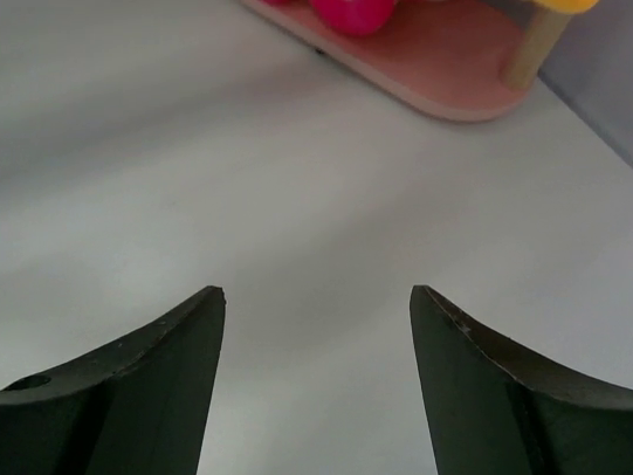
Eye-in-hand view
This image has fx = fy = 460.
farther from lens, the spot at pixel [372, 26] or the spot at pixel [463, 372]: The spot at pixel [372, 26].
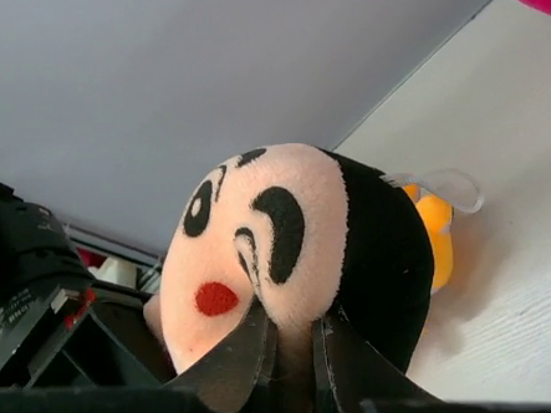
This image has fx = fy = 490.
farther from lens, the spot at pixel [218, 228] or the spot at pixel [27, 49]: The spot at pixel [27, 49].
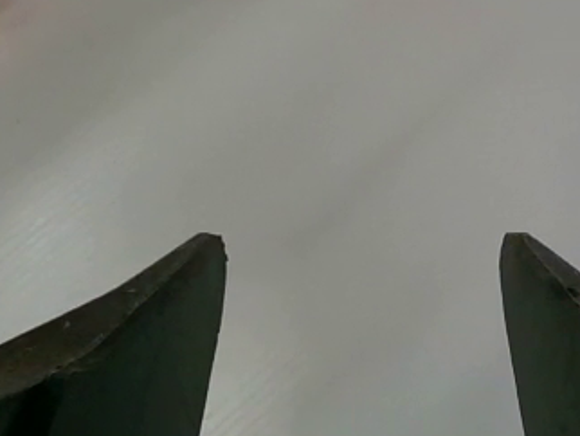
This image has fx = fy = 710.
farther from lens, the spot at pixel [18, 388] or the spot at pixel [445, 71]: The spot at pixel [445, 71].
